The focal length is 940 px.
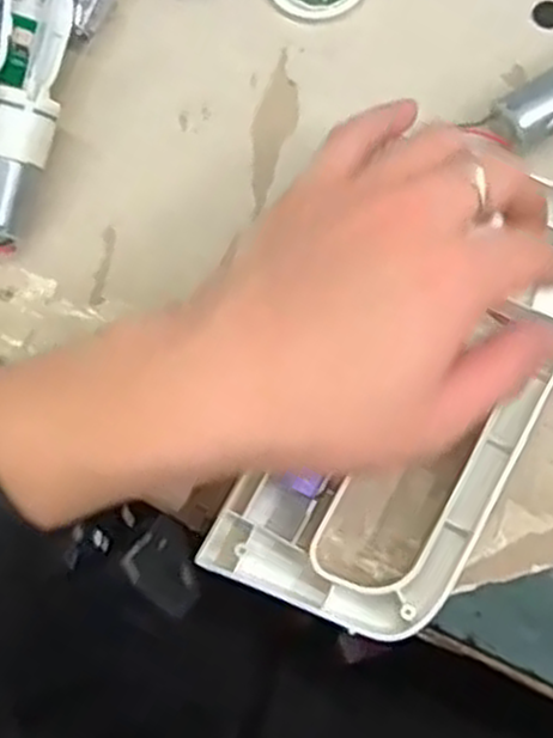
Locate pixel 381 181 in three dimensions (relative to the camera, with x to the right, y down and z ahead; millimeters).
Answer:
(32, -57, 282)

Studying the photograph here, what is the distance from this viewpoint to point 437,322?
0.257 meters

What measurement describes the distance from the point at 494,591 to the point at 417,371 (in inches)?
5.34

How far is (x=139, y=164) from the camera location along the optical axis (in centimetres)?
39.8

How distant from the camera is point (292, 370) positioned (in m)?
0.251

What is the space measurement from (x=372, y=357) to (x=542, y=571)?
150mm

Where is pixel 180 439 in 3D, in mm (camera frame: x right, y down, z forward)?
(-26, 18, 251)

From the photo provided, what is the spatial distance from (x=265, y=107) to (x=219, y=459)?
0.655 ft

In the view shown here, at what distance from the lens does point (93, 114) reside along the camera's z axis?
404 mm

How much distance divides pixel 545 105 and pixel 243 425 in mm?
205

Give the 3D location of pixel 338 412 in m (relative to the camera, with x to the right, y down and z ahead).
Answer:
(0.017, 0.011, 0.255)

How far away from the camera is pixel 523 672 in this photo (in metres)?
0.355

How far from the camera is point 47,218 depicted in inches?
15.55

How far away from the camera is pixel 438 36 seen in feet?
1.337

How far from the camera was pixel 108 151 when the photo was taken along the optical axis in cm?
40.0

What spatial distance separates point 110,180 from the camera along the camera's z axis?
39.7cm

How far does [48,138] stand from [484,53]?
0.191m

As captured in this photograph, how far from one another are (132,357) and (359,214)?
0.076m
